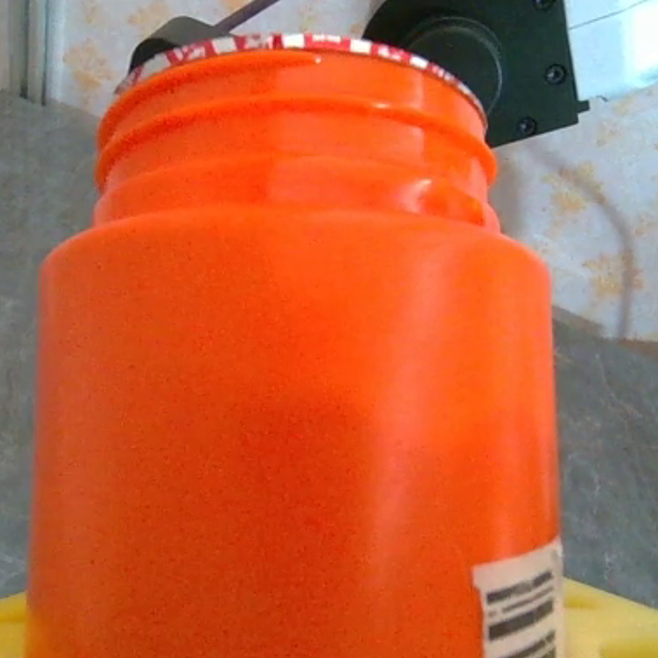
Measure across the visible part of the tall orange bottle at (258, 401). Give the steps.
True size: about 4.6 cm
Edge pixels: (39, 401), (552, 401)
Apparent size = 552 - 39 = 513 px
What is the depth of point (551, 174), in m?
0.622
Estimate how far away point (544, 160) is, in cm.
61.7
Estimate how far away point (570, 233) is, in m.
0.645
